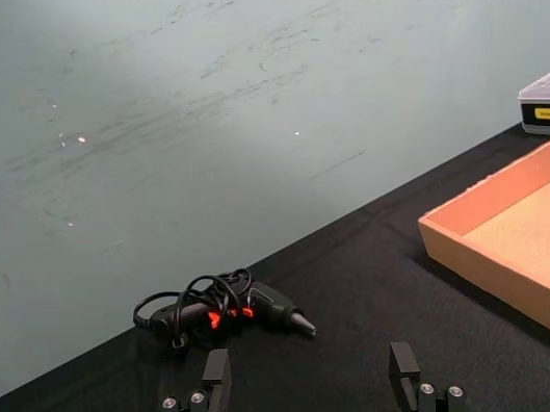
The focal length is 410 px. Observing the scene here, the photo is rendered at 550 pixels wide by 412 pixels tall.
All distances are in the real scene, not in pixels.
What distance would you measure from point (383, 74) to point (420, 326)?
0.545 meters

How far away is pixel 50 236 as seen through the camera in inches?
26.00

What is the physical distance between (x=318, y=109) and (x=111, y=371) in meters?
0.510

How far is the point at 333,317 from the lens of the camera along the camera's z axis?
0.337m

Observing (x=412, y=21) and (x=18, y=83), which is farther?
(x=412, y=21)

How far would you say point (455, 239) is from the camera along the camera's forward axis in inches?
11.87

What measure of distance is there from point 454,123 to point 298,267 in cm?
54.9

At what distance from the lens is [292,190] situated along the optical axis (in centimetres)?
74.4

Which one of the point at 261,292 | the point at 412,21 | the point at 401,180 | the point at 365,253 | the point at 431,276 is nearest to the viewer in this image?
the point at 431,276

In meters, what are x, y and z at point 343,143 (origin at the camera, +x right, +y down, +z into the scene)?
(0.126, -0.115, 0.742)

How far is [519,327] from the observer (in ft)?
0.851

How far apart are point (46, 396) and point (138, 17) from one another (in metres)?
0.499

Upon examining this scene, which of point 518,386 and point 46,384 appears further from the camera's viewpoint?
point 46,384

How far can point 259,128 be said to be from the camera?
694mm

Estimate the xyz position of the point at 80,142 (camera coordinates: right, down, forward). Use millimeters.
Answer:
(-294, -97, 631)

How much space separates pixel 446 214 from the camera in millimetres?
347

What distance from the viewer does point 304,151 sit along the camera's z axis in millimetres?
727

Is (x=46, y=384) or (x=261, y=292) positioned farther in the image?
(x=46, y=384)

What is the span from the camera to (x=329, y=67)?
69.3 cm

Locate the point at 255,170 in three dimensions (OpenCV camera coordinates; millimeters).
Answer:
(-34, -62, 714)

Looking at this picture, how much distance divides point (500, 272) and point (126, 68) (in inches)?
22.39

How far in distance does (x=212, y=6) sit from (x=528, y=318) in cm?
58.2

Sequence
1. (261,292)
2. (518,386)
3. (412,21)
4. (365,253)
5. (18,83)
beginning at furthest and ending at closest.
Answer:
(412,21) → (18,83) → (365,253) → (261,292) → (518,386)
